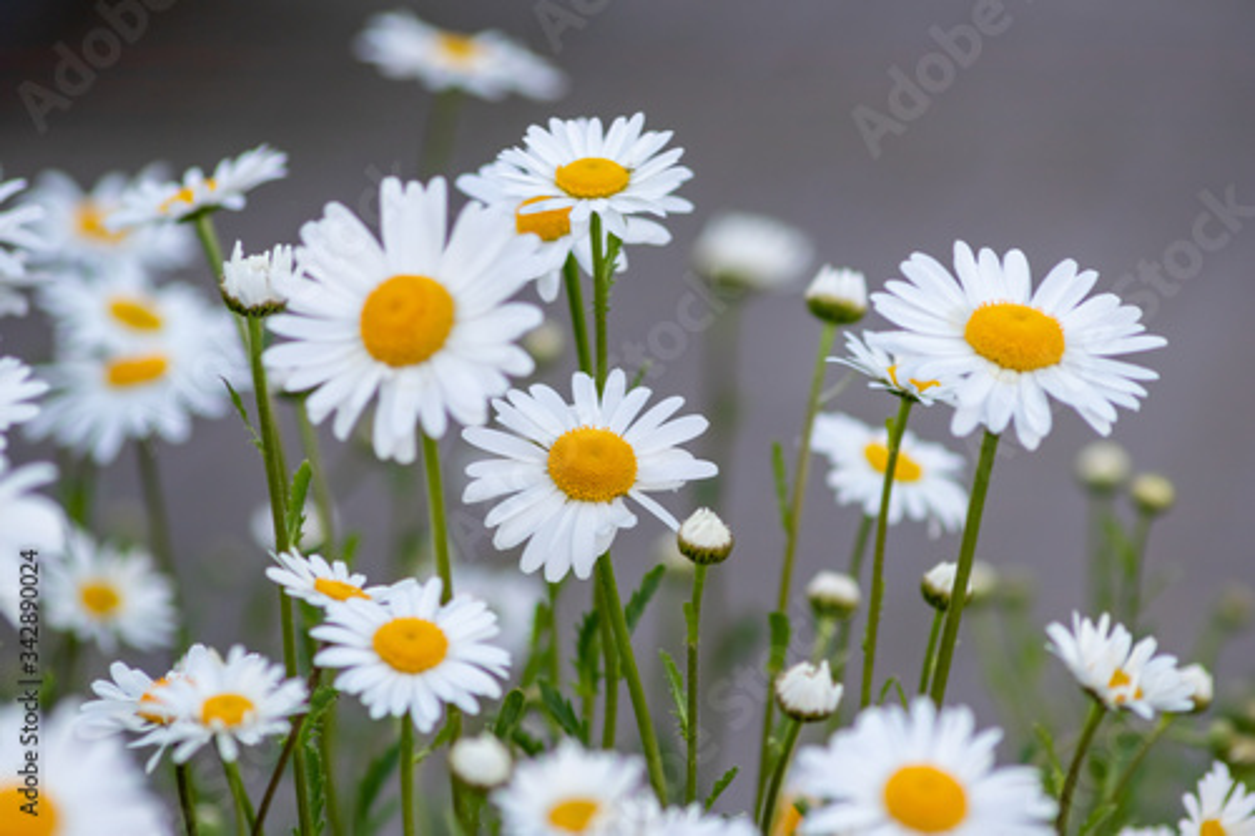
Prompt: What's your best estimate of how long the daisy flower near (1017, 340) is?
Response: Around 47 mm.

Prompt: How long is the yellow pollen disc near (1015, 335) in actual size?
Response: Around 16 mm.

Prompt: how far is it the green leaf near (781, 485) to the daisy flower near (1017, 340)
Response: Around 63 mm.

